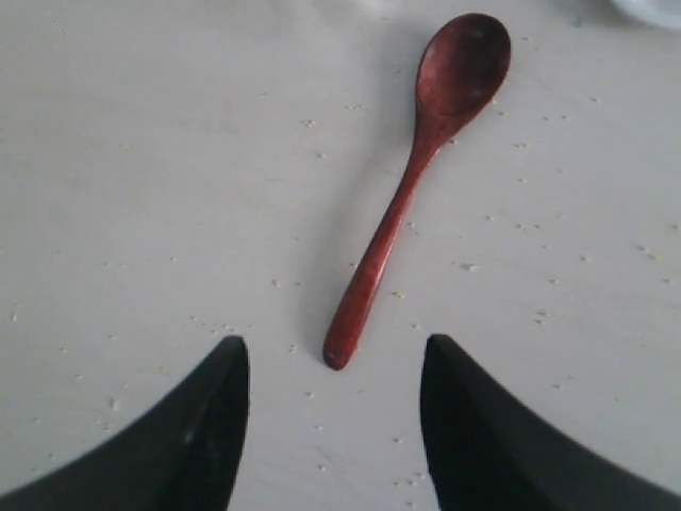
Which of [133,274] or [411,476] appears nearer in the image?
[411,476]

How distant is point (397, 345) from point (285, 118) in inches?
5.27

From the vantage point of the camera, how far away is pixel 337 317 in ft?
0.820

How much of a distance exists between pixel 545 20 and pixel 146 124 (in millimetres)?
222

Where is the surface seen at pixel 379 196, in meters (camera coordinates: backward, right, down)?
(-0.264, 0.021, -0.019)

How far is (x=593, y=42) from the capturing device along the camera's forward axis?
0.252 meters

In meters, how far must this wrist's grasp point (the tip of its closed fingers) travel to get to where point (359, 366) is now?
0.134

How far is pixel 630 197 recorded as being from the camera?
9.25 inches

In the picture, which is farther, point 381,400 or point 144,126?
point 144,126

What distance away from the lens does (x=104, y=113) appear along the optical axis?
0.315m

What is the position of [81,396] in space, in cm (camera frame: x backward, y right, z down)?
(-28.2, -13.7, 8.7)

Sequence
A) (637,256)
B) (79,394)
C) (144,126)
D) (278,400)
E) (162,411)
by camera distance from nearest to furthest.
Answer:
(162,411), (637,256), (278,400), (79,394), (144,126)

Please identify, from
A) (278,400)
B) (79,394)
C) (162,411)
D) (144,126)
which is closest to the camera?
(162,411)

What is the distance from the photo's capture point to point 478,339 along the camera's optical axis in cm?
23.9

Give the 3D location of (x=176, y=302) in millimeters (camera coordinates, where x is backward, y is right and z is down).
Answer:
(-279, -86, 37)

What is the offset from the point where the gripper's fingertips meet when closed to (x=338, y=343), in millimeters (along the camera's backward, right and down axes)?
(-128, 1, 20)

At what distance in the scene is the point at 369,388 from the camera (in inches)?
9.72

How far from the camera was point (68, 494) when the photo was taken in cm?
6.0

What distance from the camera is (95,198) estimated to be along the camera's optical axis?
305mm

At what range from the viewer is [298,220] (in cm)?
27.2

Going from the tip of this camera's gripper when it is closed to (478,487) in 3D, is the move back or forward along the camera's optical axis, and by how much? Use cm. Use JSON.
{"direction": "back", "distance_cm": 3.9}

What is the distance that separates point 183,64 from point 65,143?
0.283 ft

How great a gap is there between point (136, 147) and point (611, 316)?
261 millimetres

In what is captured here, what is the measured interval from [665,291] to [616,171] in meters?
0.056

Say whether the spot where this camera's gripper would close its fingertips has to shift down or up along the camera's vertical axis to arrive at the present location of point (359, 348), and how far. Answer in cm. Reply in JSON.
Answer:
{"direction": "down", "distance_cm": 2.4}

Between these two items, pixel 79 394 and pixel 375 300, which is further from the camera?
pixel 79 394

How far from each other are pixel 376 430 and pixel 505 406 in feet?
0.550
